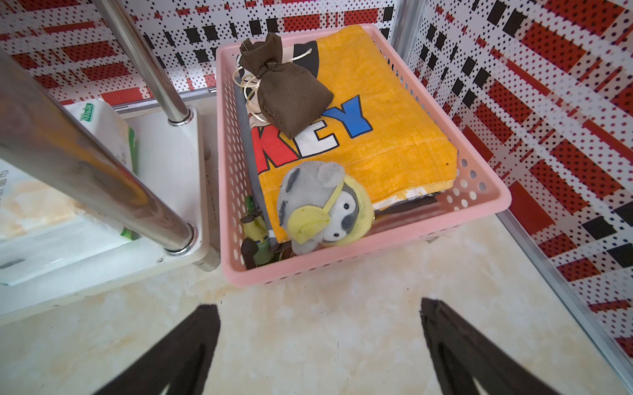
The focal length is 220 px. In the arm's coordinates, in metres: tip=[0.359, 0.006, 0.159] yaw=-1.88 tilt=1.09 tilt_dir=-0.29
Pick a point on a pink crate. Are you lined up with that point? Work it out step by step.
Pink crate: at (475, 176)
Spot straight below the gripper: (323, 345)
Error right in the image: about 0.161 m
Error up in the image: about 0.139 m
Image right, in the arm's axes = (cos(yaw), sin(yaw)) = (cos(-1.88), sin(-1.88)) = (-0.304, -0.953)
Image up, in the arm's axes = (-sin(yaw), cos(yaw)) = (0.953, -0.304)
Move = error right * image right + error up * image up = 0.161 * (-0.304, -0.953) + 0.139 * (0.953, -0.304) = (0.084, -0.196) m
Goal = tip + move = (0.359, 0.006) + (0.084, -0.196) = (0.443, -0.190) m
Distance to move = sqrt(0.084^2 + (-0.196)^2) = 0.213 m
Lined up (within 0.02 m)? 0.213 >= 0.02, so no
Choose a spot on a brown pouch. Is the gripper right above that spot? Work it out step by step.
Brown pouch: at (293, 97)
Spot straight below the gripper: (323, 345)
Error right in the image: about -0.032 m
Error up in the image: about 0.209 m
Image right, in the arm's axes = (cos(yaw), sin(yaw)) = (cos(-1.88), sin(-1.88)) = (-0.304, -0.953)
Image up, in the arm's axes = (-sin(yaw), cos(yaw)) = (0.953, -0.304)
Move = error right * image right + error up * image up = -0.032 * (-0.304, -0.953) + 0.209 * (0.953, -0.304) = (0.209, -0.033) m
Goal = tip + move = (0.359, 0.006) + (0.209, -0.033) = (0.568, -0.027) m
Distance to move = sqrt(0.209^2 + (-0.033)^2) = 0.212 m
Lined up (within 0.02 m)? 0.212 >= 0.02, so no
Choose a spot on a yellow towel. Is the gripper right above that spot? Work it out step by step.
Yellow towel: at (374, 132)
Spot straight below the gripper: (323, 345)
Error right in the image: about 0.058 m
Error up in the image: about 0.182 m
Image right, in the arm's axes = (cos(yaw), sin(yaw)) = (cos(-1.88), sin(-1.88)) = (-0.304, -0.953)
Image up, in the arm's axes = (-sin(yaw), cos(yaw)) = (0.953, -0.304)
Move = error right * image right + error up * image up = 0.058 * (-0.304, -0.953) + 0.182 * (0.953, -0.304) = (0.156, -0.111) m
Goal = tip + move = (0.359, 0.006) + (0.156, -0.111) = (0.515, -0.105) m
Distance to move = sqrt(0.156^2 + (-0.111)^2) = 0.191 m
Lined up (within 0.02 m)? 0.191 >= 0.02, so no
